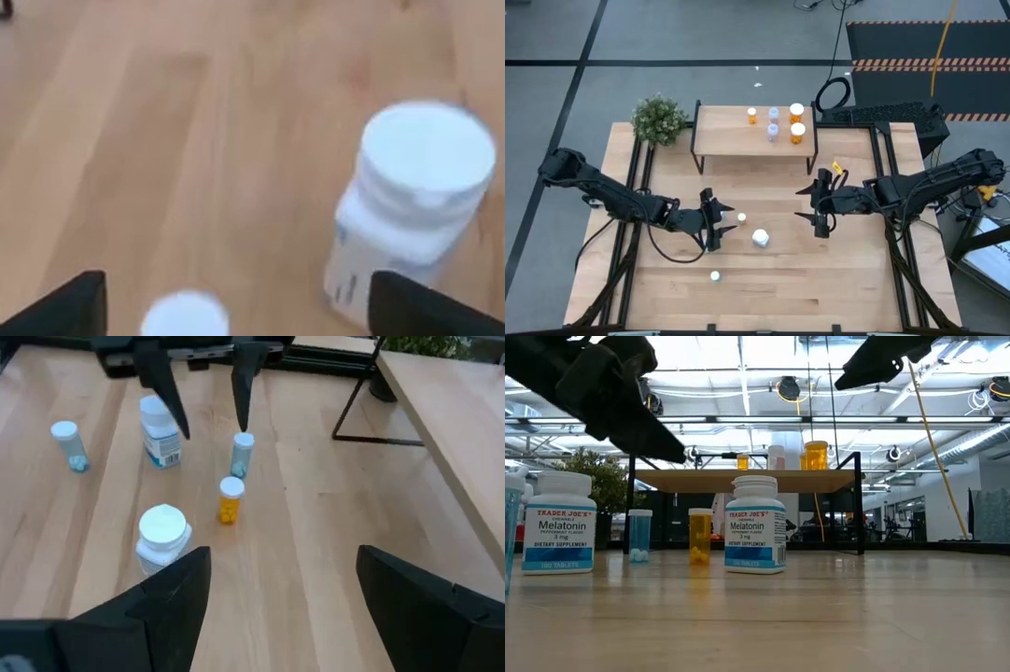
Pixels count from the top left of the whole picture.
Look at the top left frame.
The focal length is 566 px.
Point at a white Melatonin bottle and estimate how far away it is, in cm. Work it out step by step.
Pixel: (408, 211)
Edge pixels: (341, 194), (463, 235)
Size in the image = √((463 − 341)² + (235 − 194)²) = 129 px
Actual size ≈ 4.0 cm
Distance = focal length × actual size / size in the image = 566 × 4.0 / 129 = 17.6 cm
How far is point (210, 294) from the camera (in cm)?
24.0
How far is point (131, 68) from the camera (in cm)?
34.1
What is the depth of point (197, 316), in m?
0.168
